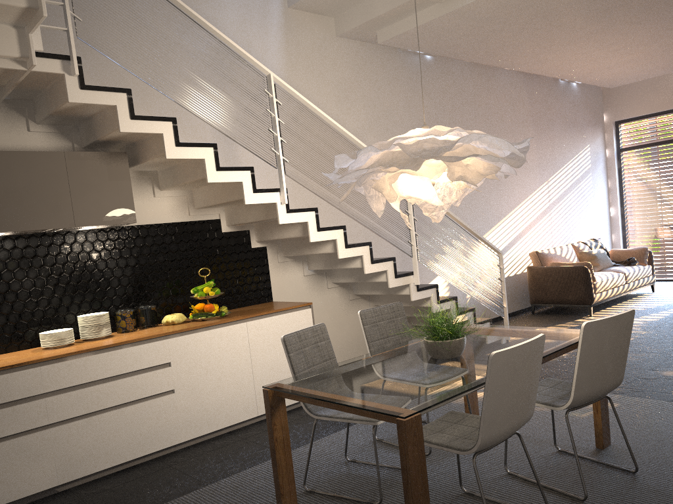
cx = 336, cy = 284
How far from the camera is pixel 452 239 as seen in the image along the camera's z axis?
19.5ft

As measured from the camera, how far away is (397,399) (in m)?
2.56

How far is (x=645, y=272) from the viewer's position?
8.88 meters

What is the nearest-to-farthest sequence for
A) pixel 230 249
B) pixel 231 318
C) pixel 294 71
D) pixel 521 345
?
pixel 521 345 → pixel 231 318 → pixel 230 249 → pixel 294 71

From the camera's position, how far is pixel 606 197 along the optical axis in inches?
413

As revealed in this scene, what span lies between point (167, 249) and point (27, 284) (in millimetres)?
1113

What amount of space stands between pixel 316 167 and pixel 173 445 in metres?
2.43

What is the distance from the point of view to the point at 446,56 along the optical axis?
22.8 feet

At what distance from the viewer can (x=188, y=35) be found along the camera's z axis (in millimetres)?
4016

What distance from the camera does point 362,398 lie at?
2633mm

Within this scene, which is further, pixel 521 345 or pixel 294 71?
pixel 294 71

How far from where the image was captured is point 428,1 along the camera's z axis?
5503 millimetres

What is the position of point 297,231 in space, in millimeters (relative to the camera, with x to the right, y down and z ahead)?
(-335, -446, 4981)

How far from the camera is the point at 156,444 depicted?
165 inches

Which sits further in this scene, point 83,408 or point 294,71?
point 294,71

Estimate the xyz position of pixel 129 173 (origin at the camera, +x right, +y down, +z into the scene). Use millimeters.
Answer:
(-1542, -822, 4328)

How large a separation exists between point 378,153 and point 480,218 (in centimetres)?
503

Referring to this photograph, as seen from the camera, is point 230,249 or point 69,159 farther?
point 230,249

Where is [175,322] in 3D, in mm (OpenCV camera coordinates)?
(-1277, 306, 4605)

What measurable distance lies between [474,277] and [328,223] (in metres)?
1.66

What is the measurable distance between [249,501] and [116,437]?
1230 mm

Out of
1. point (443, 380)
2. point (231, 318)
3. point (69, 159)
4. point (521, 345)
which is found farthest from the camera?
point (231, 318)

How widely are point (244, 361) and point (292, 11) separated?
11.6 feet
